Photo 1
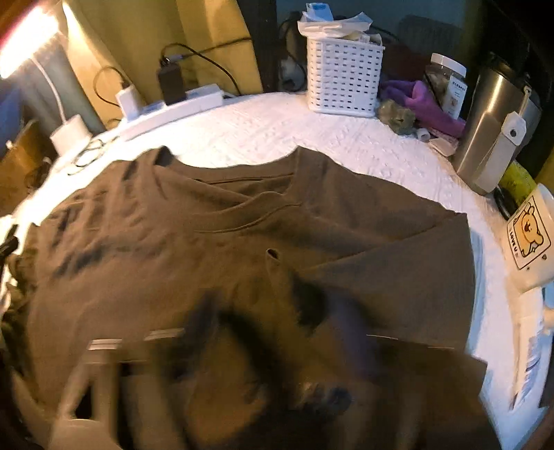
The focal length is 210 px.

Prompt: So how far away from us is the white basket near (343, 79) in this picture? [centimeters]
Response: 20.8 cm

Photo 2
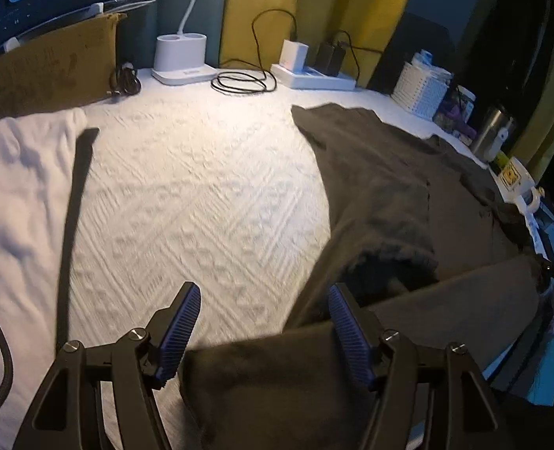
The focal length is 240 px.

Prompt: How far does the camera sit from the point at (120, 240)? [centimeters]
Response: 14.3 cm

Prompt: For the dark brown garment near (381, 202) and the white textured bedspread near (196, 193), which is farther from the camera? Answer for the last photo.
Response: The dark brown garment

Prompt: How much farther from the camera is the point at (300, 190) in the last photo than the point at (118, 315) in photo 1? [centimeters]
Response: 9.6 cm

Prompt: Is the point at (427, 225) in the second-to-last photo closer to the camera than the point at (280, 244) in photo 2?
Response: Yep

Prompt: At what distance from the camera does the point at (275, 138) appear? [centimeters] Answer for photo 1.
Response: 22.3 cm

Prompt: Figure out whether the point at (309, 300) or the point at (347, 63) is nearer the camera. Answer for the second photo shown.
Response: The point at (309, 300)

